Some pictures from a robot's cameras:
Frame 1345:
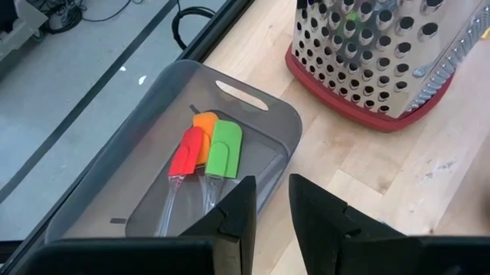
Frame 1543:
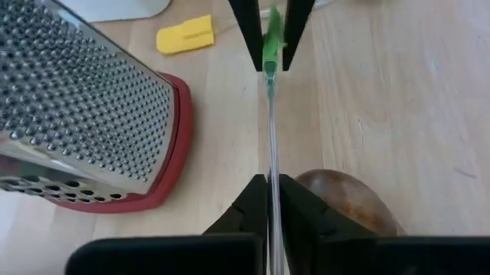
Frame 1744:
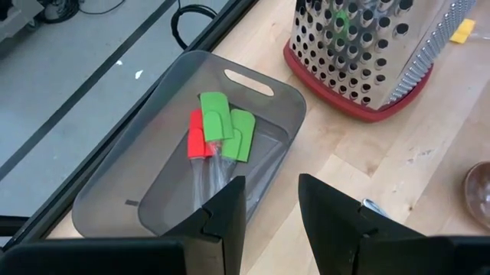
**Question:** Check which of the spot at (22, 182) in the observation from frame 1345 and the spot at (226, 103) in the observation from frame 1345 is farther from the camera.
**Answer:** the spot at (22, 182) in the observation from frame 1345

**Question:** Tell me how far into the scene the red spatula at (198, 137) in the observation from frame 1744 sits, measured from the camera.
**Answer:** 277 mm

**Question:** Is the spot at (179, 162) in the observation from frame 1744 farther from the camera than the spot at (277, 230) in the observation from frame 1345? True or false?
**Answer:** true

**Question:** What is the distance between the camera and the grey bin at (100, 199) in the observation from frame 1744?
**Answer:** 289 mm

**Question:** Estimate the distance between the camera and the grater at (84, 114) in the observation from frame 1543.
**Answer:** 124 mm

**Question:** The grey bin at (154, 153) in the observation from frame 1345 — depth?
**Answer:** 287 mm

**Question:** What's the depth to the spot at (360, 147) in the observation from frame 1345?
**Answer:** 245 mm

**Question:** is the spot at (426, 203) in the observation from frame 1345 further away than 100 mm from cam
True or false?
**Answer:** true

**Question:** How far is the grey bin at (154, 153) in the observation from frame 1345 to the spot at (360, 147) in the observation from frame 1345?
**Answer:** 225 mm

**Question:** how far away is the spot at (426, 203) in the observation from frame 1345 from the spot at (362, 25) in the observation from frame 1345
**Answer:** 166 mm

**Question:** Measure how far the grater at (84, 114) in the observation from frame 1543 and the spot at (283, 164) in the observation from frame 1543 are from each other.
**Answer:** 127 mm

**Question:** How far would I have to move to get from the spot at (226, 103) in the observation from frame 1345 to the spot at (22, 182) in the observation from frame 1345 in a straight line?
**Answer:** 1609 mm

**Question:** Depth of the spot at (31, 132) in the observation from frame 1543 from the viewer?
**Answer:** 105 mm

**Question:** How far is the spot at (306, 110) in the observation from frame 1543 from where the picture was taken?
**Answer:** 190 mm

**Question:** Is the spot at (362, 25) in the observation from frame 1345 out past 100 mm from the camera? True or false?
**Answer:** true

